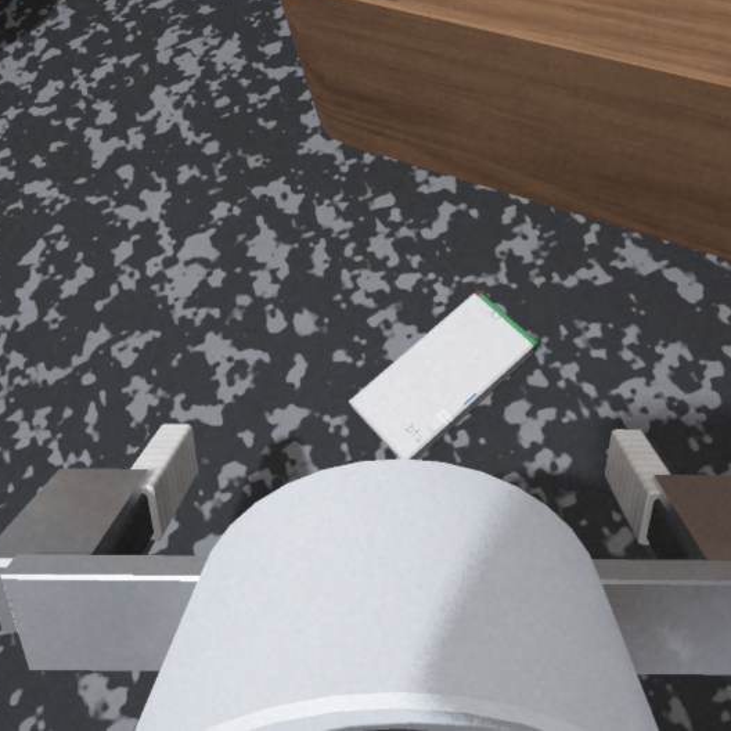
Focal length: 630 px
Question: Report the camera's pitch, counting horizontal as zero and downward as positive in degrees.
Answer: 65 deg.

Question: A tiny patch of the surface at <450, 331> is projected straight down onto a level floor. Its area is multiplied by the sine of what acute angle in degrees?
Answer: 90 deg.

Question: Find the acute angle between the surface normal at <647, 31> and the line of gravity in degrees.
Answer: 0 deg.

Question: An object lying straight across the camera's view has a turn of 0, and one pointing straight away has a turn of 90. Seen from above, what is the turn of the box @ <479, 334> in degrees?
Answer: 40 deg.

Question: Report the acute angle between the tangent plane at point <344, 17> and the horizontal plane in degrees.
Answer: 90 deg.

